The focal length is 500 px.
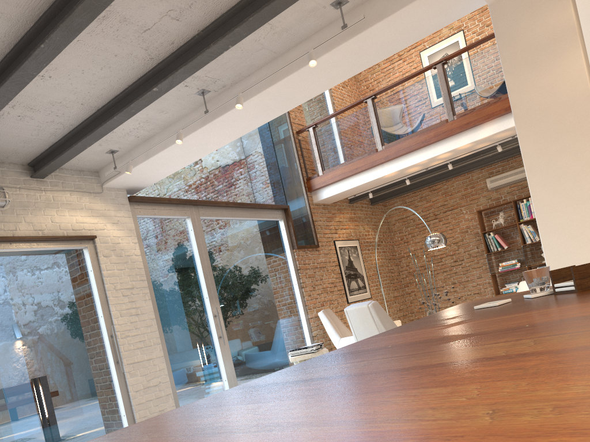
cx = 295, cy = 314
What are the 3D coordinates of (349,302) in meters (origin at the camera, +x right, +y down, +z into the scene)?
(0.99, -0.22, 9.18)

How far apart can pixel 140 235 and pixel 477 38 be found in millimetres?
7805

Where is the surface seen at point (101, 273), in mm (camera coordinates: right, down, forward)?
(-2069, -443, 5360)

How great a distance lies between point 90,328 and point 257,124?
2681 mm

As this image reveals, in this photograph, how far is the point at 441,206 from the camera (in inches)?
411

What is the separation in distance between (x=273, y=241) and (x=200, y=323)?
2.16 m

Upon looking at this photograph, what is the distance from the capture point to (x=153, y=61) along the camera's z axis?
11.9 feet

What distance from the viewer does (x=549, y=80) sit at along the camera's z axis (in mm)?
3154

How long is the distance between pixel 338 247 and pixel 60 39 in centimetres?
668

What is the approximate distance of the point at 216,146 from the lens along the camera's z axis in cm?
507

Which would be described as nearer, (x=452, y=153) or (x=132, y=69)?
(x=132, y=69)

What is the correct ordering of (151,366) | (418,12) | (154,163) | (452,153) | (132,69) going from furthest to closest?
(452,153) → (151,366) → (154,163) → (132,69) → (418,12)

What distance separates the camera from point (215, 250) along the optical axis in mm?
6872

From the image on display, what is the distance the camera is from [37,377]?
4720mm

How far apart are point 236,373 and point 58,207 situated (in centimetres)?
299

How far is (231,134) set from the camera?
15.9 feet

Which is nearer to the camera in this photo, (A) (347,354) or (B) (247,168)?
(A) (347,354)

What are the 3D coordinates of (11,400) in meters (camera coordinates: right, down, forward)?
(-2.54, 0.77, 4.50)

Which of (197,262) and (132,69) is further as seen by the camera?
(197,262)

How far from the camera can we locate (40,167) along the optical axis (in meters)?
4.87

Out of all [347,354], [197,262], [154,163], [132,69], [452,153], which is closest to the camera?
[347,354]

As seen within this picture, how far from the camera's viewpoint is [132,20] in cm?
311

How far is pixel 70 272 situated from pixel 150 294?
3.04 feet
